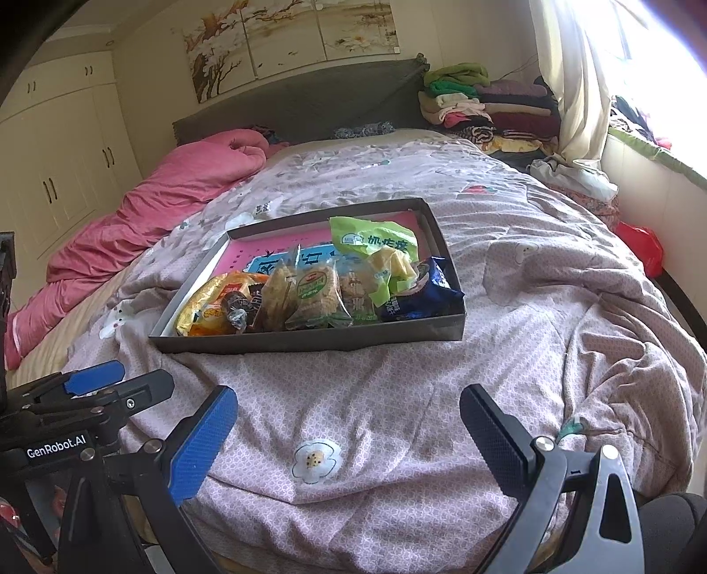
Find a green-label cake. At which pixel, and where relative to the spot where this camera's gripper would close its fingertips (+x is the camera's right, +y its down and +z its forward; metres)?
(315, 289), offset (-0.025, -0.050, 0.056)

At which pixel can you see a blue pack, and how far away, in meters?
(435, 287), 0.188 meters

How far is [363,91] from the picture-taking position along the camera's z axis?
1523mm

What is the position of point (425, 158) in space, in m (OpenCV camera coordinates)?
(0.228, -0.456, 0.708)

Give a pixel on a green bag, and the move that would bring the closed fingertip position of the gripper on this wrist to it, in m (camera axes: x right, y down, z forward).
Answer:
[373,241], offset (0.018, -0.093, 0.092)

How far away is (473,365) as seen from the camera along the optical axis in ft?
0.584

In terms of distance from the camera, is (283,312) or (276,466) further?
(283,312)

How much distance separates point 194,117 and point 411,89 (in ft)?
6.023

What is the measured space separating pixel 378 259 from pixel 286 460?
0.158m

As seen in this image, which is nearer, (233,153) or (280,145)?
(233,153)

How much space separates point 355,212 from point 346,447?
301 millimetres

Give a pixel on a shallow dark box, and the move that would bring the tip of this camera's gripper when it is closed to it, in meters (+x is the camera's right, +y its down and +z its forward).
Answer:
(309, 342), offset (-0.032, -0.011, 0.073)

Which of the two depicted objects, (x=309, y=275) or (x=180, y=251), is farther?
(x=180, y=251)

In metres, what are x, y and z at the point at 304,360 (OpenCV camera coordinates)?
(-0.035, 0.040, 0.204)

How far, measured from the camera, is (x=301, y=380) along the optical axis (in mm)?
198

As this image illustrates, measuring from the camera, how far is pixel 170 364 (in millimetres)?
217

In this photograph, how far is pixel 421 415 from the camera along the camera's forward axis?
0.165 metres

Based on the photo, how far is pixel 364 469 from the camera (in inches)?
5.64

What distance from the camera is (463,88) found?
1.177 metres

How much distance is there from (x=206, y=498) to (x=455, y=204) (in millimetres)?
440

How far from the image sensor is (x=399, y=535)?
10.6cm
